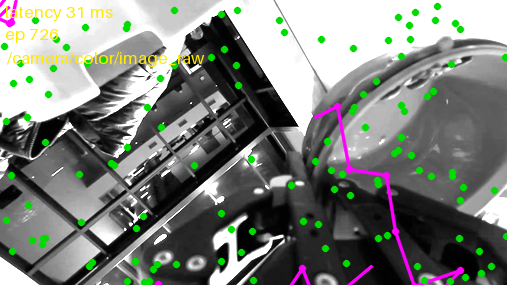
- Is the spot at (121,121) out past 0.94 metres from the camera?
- no
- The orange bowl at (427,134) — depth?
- about 0.20 metres
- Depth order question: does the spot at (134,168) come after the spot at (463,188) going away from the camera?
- yes
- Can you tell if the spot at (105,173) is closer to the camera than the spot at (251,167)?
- yes
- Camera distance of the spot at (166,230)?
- about 4.70 metres
